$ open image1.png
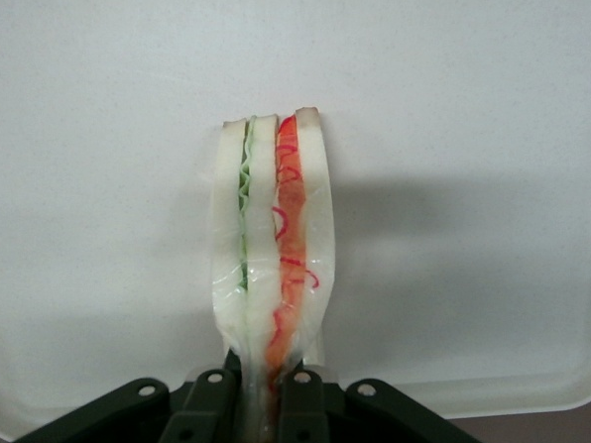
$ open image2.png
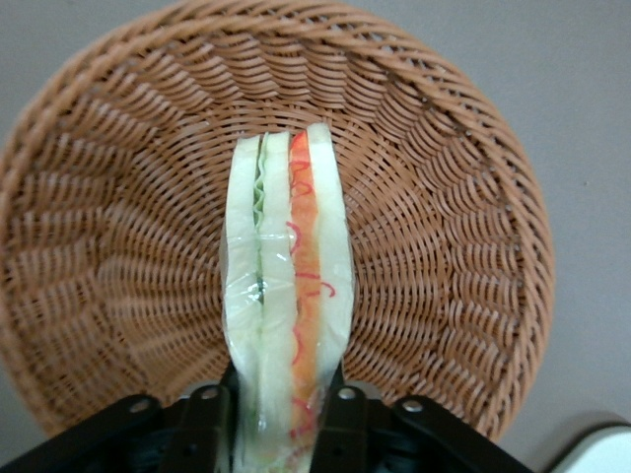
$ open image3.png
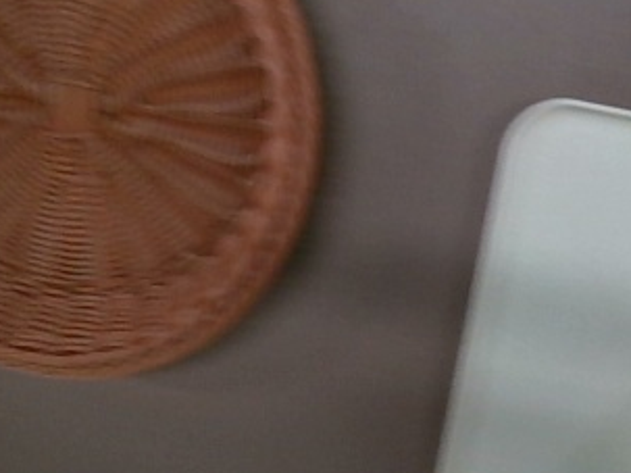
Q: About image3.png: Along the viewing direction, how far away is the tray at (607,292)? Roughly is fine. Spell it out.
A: forty-five centimetres
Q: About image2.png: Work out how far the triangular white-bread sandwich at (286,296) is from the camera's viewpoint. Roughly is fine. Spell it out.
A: fourteen centimetres
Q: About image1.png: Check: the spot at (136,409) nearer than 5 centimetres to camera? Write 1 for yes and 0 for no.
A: 0
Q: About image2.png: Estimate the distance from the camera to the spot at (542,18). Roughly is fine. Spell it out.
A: twenty-two centimetres
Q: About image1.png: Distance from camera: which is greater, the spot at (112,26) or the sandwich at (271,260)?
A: the spot at (112,26)
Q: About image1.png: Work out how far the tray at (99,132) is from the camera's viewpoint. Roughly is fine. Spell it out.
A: twenty centimetres
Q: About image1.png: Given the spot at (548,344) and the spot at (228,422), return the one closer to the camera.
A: the spot at (228,422)
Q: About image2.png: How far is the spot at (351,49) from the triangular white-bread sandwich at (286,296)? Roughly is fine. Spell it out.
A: eleven centimetres
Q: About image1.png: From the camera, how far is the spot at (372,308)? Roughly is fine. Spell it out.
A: twenty-two centimetres
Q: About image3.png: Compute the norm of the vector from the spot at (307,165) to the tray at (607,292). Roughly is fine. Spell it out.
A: nineteen centimetres
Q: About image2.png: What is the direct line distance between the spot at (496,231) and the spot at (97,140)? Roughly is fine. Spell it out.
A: twenty-one centimetres
